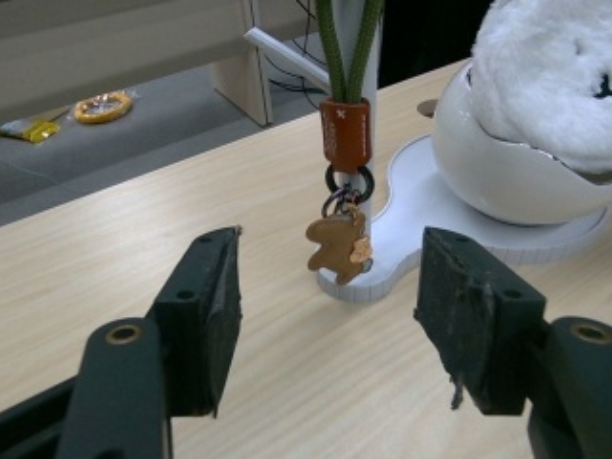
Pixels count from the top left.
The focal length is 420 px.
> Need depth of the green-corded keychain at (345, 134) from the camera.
198mm.
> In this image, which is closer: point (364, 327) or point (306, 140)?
Point (364, 327).
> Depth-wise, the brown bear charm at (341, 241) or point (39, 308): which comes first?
The brown bear charm at (341, 241).
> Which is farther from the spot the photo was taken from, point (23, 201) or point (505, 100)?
Point (23, 201).
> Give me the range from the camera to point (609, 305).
263mm.
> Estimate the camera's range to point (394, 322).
264mm.
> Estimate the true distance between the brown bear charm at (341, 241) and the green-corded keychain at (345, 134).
69mm.
